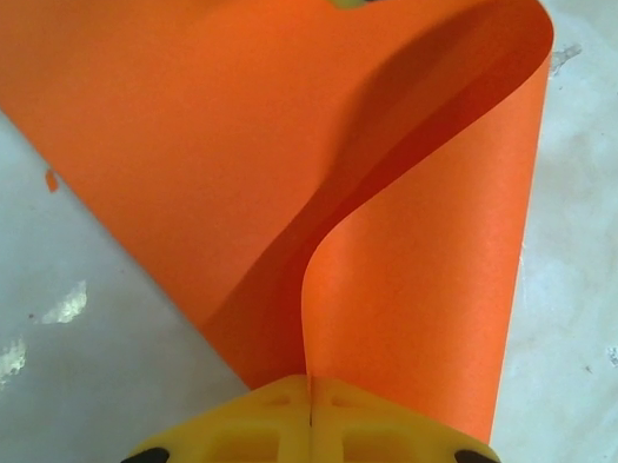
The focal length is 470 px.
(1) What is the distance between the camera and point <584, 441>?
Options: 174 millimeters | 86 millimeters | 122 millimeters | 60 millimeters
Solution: 122 millimeters
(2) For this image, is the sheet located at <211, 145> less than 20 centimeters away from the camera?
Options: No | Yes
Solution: Yes
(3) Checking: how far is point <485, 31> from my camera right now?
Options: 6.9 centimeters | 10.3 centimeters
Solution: 10.3 centimeters
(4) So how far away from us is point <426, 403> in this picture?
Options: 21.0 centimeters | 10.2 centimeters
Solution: 10.2 centimeters
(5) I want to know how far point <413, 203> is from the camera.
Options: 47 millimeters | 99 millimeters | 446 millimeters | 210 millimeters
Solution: 99 millimeters
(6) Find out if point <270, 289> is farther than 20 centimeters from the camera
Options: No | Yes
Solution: No
